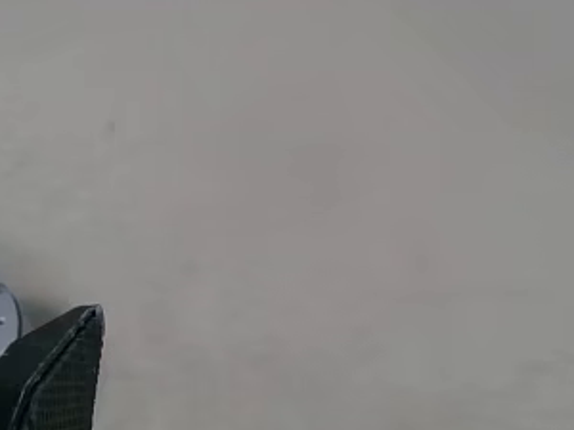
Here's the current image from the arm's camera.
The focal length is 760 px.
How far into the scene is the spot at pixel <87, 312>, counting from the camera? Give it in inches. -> 3.9 inches
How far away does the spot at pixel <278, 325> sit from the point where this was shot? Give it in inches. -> 9.9 inches
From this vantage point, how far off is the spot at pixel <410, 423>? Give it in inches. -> 8.5 inches
